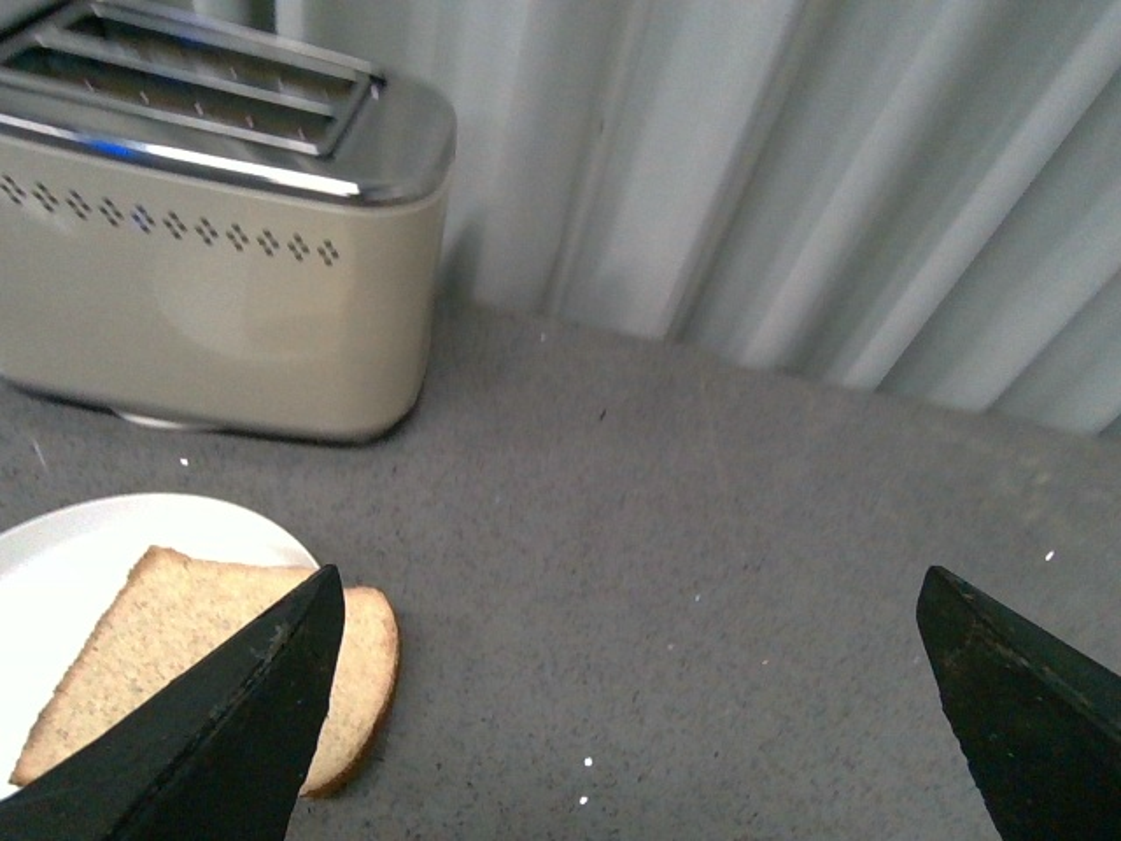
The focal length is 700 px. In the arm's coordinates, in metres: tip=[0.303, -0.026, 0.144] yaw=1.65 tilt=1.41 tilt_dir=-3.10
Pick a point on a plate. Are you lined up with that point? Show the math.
Plate: at (67, 561)
Spot straight below the gripper: below the picture
Error right in the picture ≈ -0.205 m
Error up in the picture ≈ 0.156 m
Picture right, in the arm's axes = (cos(yaw), sin(yaw)) = (cos(1.65), sin(1.65)) = (-0.079, 0.997)
Picture up, in the arm's axes = (-sin(yaw), cos(yaw)) = (-0.997, -0.079)
Move = error right · picture right + error up · picture up = -0.205 · (-0.079, 0.997) + 0.156 · (-0.997, -0.079) = (-0.139, -0.217) m
Goal = tip + move = (0.303, -0.026) + (-0.139, -0.217) = (0.164, -0.243) m
Distance to move = √((-0.139)² + (-0.217)²) = 0.258 m
Lined up (within 0.02 m)? 0.258 ≥ 0.02, so no
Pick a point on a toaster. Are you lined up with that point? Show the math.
Toaster: at (223, 191)
Spot straight below the gripper: below the picture
Error right in the picture ≈ -0.145 m
Error up in the picture ≈ 0.234 m
Picture right, in the arm's axes = (cos(yaw), sin(yaw)) = (cos(1.65), sin(1.65)) = (-0.079, 0.997)
Picture up, in the arm's axes = (-sin(yaw), cos(yaw)) = (-0.997, -0.079)
Move = error right · picture right + error up · picture up = -0.145 · (-0.079, 0.997) + 0.234 · (-0.997, -0.079) = (-0.222, -0.163) m
Goal = tip + move = (0.303, -0.026) + (-0.222, -0.163) = (0.081, -0.189) m
Distance to move = √((-0.222)² + (-0.163)²) = 0.275 m
Lined up (within 0.02 m)? 0.275 ≥ 0.02, so no
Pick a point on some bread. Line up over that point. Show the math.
Bread: at (181, 605)
Spot straight below the gripper: below the picture
Error right in the picture ≈ -0.140 m
Error up in the picture ≈ 0.131 m
Picture right, in the arm's axes = (cos(yaw), sin(yaw)) = (cos(1.65), sin(1.65)) = (-0.079, 0.997)
Picture up, in the arm's axes = (-sin(yaw), cos(yaw)) = (-0.997, -0.079)
Move = error right · picture right + error up · picture up = -0.140 · (-0.079, 0.997) + 0.131 · (-0.997, -0.079) = (-0.120, -0.150) m
Goal = tip + move = (0.303, -0.026) + (-0.120, -0.150) = (0.183, -0.176) m
Distance to move = √((-0.120)² + (-0.150)²) = 0.192 m
Lined up already (within 0.02 m)? 0.192 ≥ 0.02, so no
